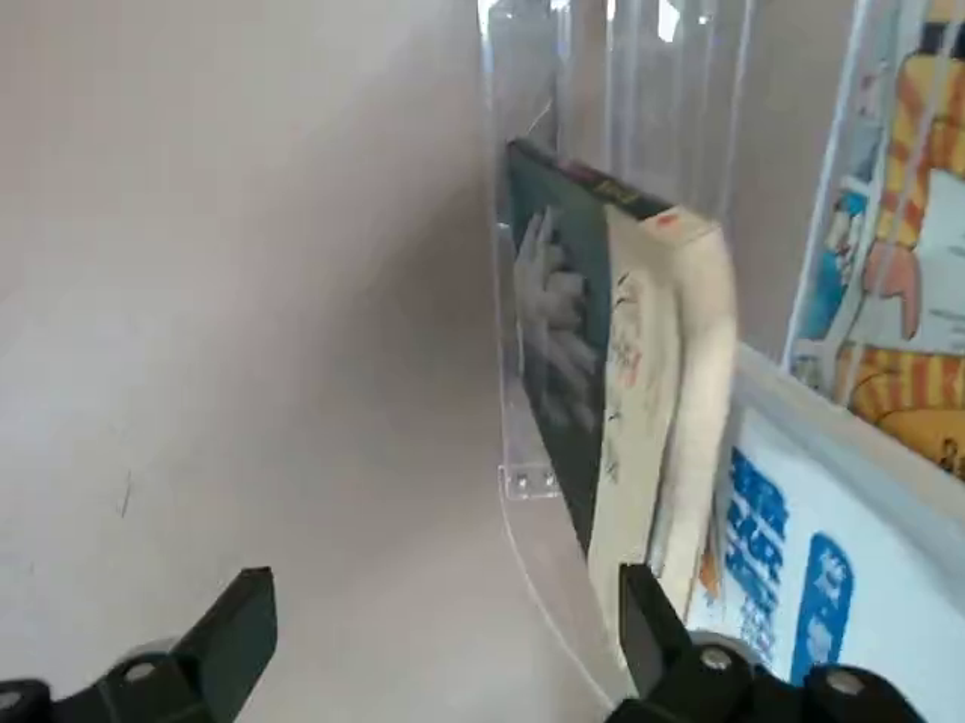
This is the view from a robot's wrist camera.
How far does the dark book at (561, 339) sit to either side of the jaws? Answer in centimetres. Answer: Right 4.4 centimetres.
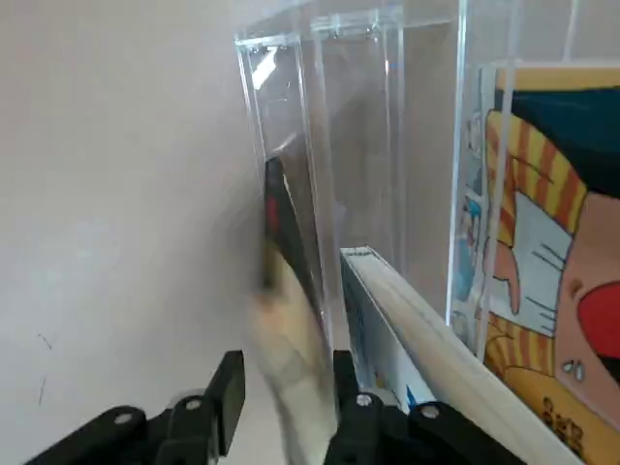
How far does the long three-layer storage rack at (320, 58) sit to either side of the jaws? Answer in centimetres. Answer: Right 1.5 centimetres.
